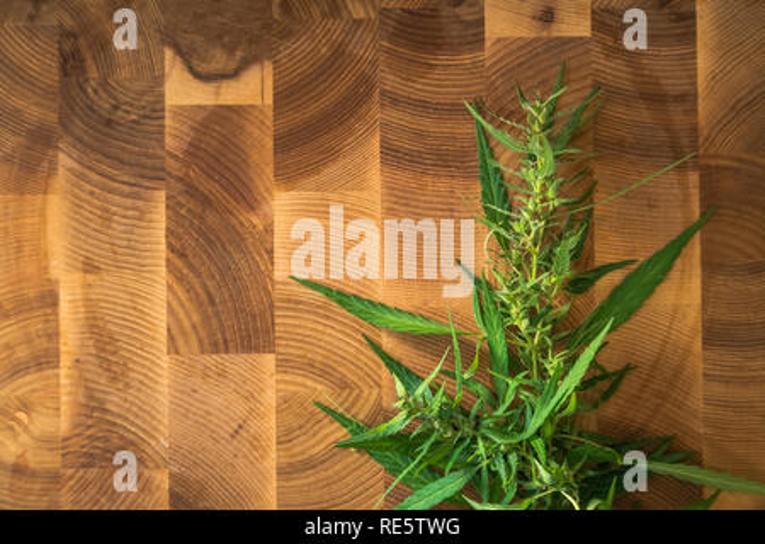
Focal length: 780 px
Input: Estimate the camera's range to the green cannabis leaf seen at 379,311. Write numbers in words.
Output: twenty-nine centimetres
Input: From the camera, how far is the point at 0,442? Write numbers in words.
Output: thirty-one centimetres
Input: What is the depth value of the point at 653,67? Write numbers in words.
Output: thirty-one centimetres
